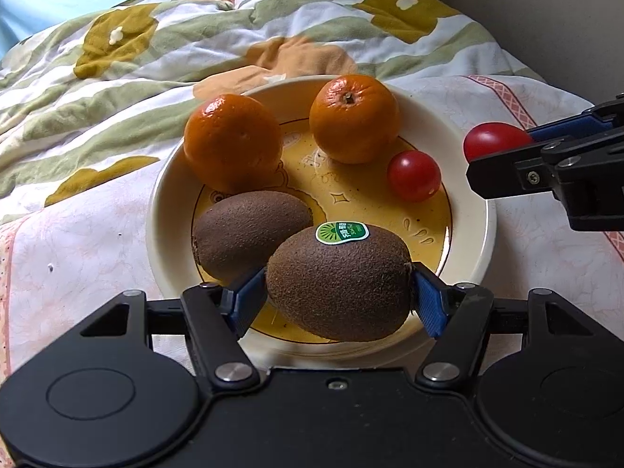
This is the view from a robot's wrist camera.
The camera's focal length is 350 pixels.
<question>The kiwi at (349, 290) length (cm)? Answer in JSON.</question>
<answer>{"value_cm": 5.5}</answer>
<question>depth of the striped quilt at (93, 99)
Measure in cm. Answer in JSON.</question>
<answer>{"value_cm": 57.3}</answer>
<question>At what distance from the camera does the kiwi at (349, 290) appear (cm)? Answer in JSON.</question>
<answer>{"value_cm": 12.0}</answer>
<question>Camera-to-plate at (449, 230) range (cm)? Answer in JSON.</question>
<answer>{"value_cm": 20.3}</answer>
